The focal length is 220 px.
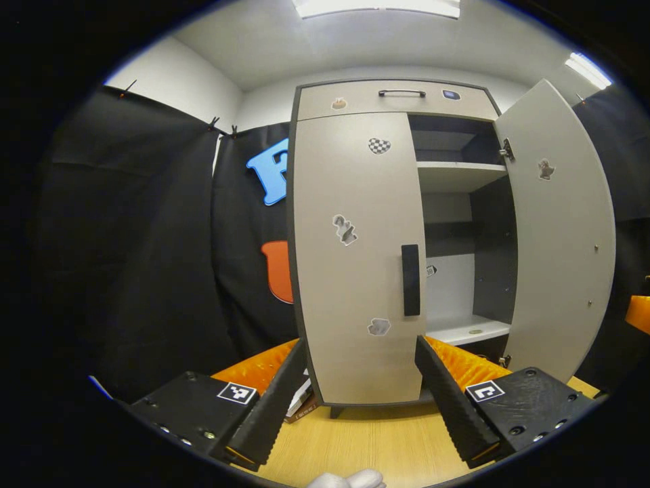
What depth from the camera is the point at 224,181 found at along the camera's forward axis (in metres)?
0.93

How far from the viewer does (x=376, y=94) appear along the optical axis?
39.2 cm

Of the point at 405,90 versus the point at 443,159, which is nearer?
the point at 405,90

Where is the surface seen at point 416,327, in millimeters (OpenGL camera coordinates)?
(175, -192, -374)

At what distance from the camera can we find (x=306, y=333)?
0.41m

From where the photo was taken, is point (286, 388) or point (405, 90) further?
point (405, 90)

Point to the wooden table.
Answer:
[367, 440]

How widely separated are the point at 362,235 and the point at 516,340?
0.46 metres

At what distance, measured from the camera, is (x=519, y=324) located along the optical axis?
305mm

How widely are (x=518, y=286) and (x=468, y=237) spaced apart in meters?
0.30

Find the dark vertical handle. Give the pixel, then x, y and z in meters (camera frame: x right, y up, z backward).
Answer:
(410,280), at (0.151, -0.074, -0.359)

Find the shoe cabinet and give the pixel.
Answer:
[401,102]

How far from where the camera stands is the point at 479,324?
0.43 m

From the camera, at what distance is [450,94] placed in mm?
358

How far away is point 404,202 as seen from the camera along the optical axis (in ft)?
1.24

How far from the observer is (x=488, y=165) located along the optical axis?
0.34 m

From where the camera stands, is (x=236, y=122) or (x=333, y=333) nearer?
(x=333, y=333)

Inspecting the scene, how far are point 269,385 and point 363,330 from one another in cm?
34.1

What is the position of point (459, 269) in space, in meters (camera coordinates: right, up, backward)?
(0.430, -0.094, -0.597)

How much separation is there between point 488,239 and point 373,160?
0.41m
